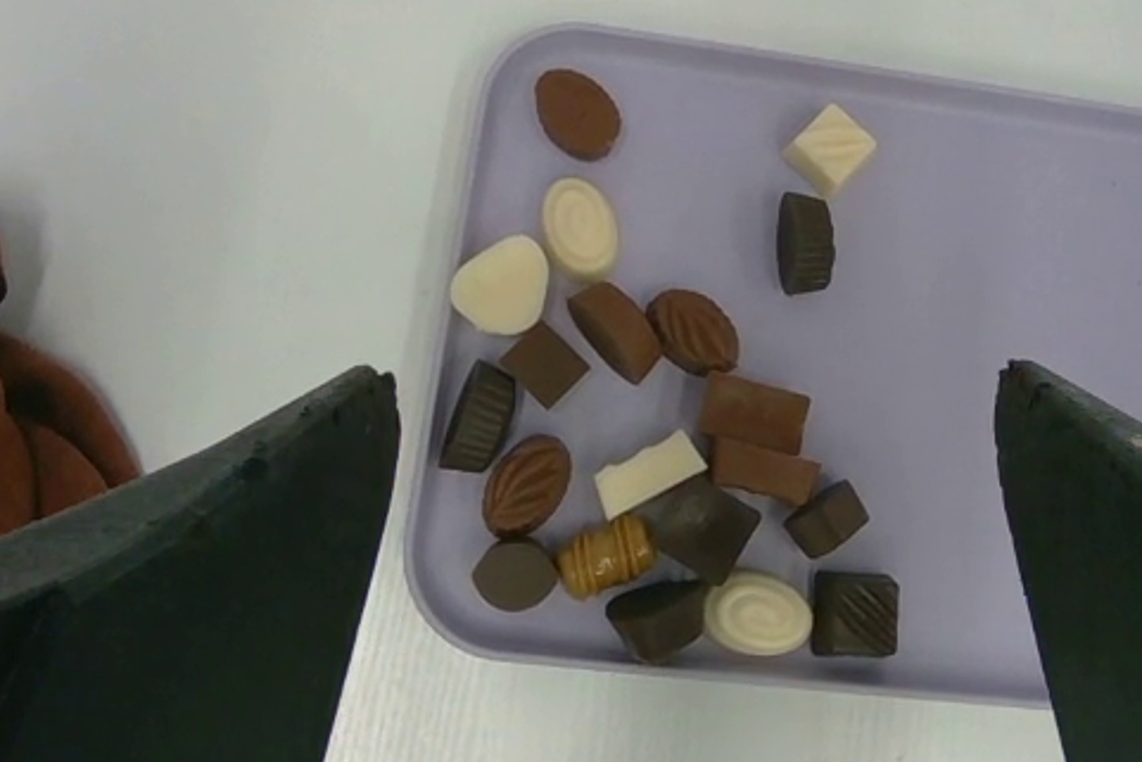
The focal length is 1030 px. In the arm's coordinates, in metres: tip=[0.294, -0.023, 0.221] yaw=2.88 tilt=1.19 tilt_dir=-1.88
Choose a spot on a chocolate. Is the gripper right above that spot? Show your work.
Chocolate: at (694, 328)
Where the gripper would land: (632, 490)
Gap right in the picture ≈ 0.020 m
Gap up in the picture ≈ 0.054 m
Picture right, in the arm's axes = (cos(yaw), sin(yaw)) = (cos(2.88), sin(2.88)) = (-0.966, 0.259)
Picture up, in the arm's axes = (-sin(yaw), cos(yaw)) = (-0.259, -0.966)
Move = gap right × picture right + gap up × picture up = 0.020 × (-0.966, 0.259) + 0.054 × (-0.259, -0.966) = (-0.033, -0.047) m
Goal = tip + move = (0.294, -0.023) + (-0.033, -0.047) = (0.261, -0.070) m
Distance to move = √((-0.033)² + (-0.047)²) = 0.057 m
Lined up (within 0.02 m)? 0.057 ≥ 0.02, so no
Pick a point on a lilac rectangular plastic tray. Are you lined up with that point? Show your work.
Lilac rectangular plastic tray: at (1057, 226)
Where the gripper would land: (632, 490)
Gap right in the picture ≈ 0.162 m
Gap up in the picture ≈ 0.100 m
Picture right, in the arm's axes = (cos(yaw), sin(yaw)) = (cos(2.88), sin(2.88)) = (-0.966, 0.259)
Picture up, in the arm's axes = (-sin(yaw), cos(yaw)) = (-0.259, -0.966)
Move = gap right × picture right + gap up × picture up = 0.162 × (-0.966, 0.259) + 0.100 × (-0.259, -0.966) = (-0.182, -0.055) m
Goal = tip + move = (0.294, -0.023) + (-0.182, -0.055) = (0.112, -0.078) m
Distance to move = √((-0.182)² + (-0.055)²) = 0.190 m
Lined up (within 0.02 m)? 0.190 ≥ 0.02, so no
